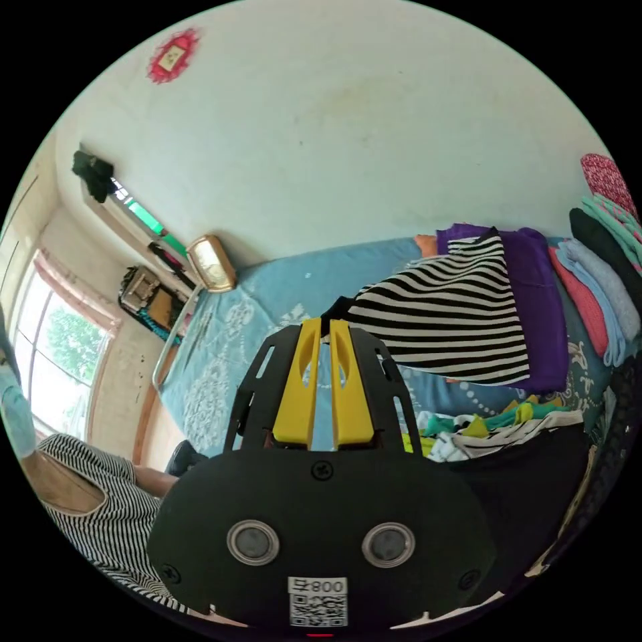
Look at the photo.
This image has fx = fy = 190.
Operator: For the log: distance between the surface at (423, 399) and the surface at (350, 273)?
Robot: 59.5 cm.
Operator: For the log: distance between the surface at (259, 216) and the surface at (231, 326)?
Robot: 68.9 cm.
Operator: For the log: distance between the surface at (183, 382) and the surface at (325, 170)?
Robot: 156.1 cm.
